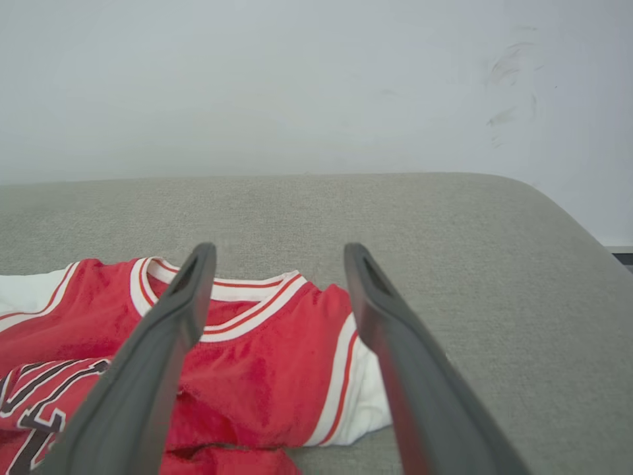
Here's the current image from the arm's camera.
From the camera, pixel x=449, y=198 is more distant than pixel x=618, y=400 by 0.188 metres.
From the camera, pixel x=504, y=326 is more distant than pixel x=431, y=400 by 0.210 metres.
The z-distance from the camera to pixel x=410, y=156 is 0.645 metres.
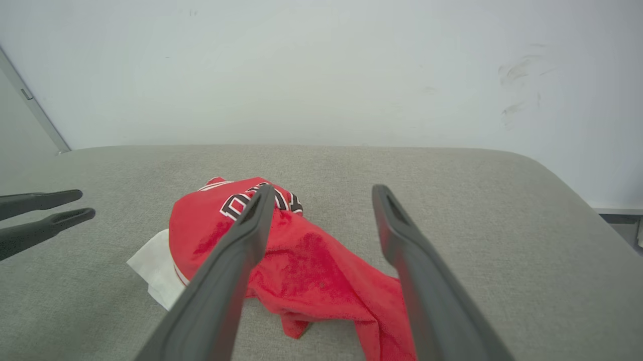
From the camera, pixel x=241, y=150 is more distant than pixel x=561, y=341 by 0.299 metres.
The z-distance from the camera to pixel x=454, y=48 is 0.516 metres.
